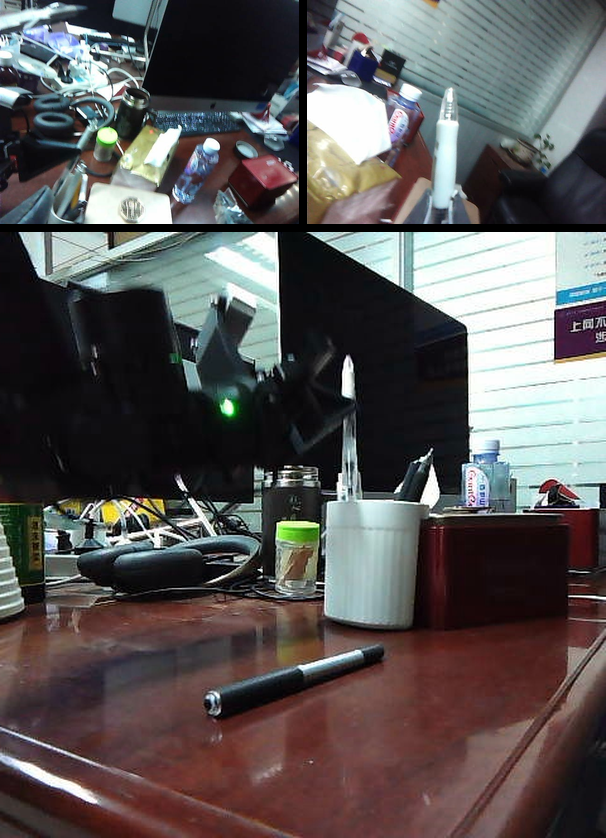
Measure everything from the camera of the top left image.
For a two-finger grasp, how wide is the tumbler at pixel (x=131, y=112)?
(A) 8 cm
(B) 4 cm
(A) 8 cm
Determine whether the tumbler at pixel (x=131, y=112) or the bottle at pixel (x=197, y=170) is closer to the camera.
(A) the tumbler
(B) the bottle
(B) the bottle
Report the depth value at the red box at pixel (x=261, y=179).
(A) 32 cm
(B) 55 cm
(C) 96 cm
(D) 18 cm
(B) 55 cm
